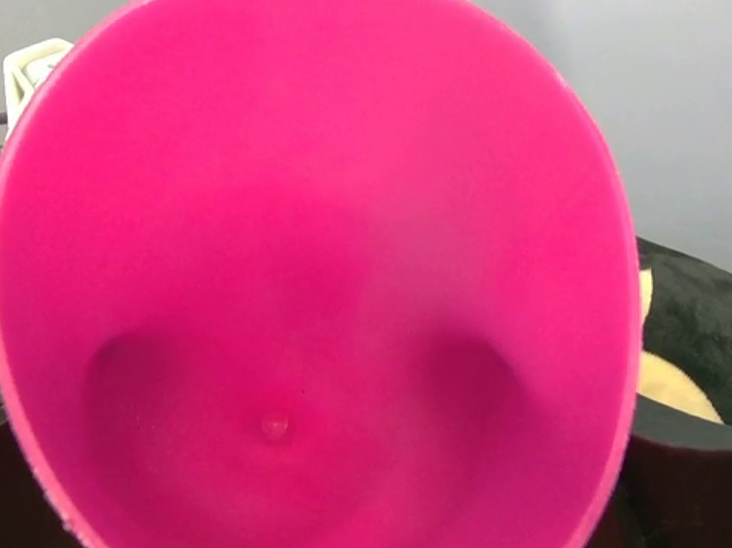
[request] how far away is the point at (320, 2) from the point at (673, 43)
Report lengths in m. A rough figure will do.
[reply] 0.67 m or so.
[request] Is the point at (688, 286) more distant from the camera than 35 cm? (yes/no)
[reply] yes
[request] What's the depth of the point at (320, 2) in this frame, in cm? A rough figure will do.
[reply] 9 cm, roughly.
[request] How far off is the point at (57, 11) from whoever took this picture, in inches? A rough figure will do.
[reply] Maybe 23 in.
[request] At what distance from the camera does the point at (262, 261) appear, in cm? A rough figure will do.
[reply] Roughly 12 cm.
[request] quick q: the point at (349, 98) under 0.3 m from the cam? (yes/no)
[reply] yes
